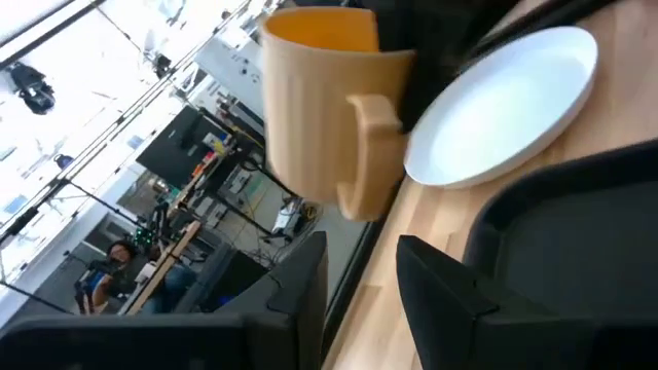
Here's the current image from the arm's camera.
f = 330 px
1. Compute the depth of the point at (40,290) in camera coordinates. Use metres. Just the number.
3.26
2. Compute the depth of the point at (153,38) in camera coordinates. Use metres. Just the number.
3.91
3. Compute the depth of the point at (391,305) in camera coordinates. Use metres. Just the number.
0.40
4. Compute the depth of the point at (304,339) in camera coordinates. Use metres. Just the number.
0.07
